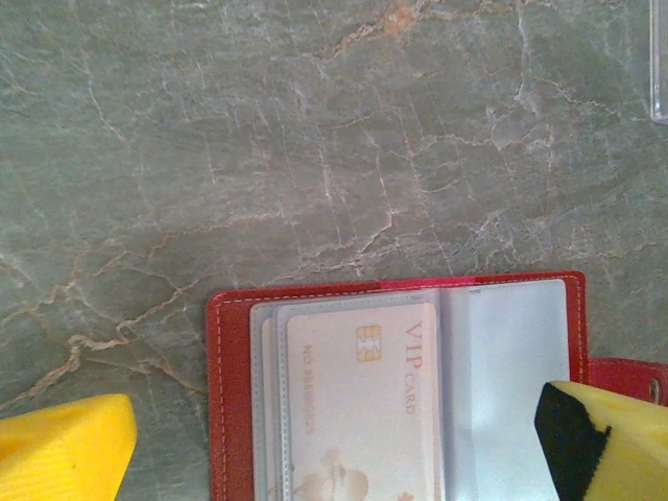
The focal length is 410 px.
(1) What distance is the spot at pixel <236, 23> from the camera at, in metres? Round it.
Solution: Approximately 0.13 m.
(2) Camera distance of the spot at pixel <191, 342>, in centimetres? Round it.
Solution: Estimated at 12 cm.
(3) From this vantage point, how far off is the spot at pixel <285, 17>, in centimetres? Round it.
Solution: Looks like 14 cm.
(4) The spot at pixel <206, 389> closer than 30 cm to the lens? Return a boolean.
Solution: True
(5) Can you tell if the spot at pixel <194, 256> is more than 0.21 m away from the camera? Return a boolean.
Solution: False
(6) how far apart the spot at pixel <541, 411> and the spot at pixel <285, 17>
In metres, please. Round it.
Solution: Around 0.14 m, point to point.
